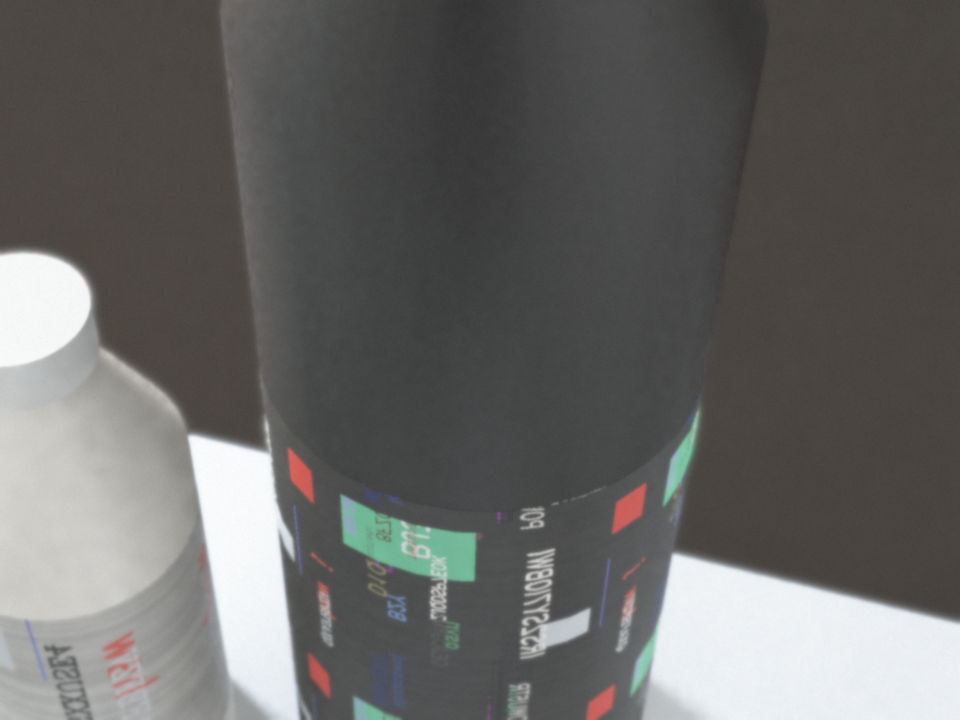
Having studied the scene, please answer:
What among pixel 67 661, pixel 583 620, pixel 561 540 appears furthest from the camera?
pixel 67 661

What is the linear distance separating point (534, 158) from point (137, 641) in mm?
178

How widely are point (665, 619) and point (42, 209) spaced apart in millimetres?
647

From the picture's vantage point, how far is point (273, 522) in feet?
1.60

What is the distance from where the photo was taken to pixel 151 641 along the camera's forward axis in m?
0.37

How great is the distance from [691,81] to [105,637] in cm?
18.9

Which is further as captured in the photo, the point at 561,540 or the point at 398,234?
the point at 561,540

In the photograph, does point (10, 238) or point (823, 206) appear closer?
point (823, 206)

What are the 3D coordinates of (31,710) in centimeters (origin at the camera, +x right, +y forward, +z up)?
(-10.2, 38.5, -8.0)

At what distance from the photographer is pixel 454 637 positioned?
1.088 ft

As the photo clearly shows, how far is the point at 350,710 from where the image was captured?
0.37 m

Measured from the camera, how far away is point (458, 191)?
24.4 centimetres

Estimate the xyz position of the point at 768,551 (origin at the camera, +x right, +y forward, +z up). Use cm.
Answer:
(18.0, 105.4, -11.9)

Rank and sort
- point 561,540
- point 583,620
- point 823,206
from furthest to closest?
point 823,206 > point 583,620 > point 561,540

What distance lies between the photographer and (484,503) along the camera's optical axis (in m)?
0.30

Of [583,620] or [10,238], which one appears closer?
[583,620]

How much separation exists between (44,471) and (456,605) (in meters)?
0.09

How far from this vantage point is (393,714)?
36.1 centimetres

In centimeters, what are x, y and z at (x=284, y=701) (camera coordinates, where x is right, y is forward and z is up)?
(-5.2, 45.0, -9.1)

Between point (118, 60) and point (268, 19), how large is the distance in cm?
68.1

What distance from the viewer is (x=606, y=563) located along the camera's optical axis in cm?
32.5

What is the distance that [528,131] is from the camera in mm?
240

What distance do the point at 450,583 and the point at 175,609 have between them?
85 millimetres
